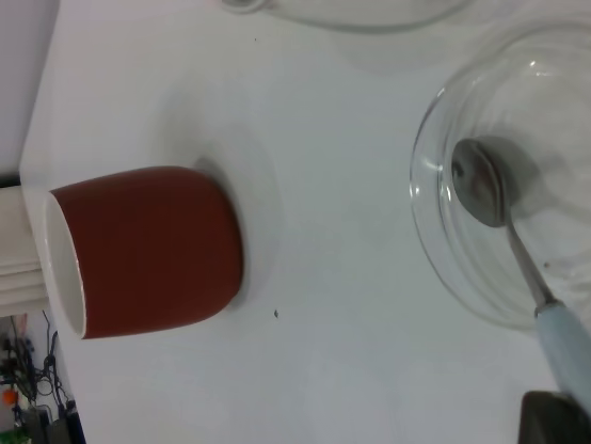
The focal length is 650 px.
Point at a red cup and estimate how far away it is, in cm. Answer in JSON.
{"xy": [145, 240], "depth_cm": 33.0}
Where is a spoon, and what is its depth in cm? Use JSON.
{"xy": [584, 374], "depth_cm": 11.3}
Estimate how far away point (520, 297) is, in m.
0.21
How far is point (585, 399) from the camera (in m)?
0.11
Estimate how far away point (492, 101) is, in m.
0.20
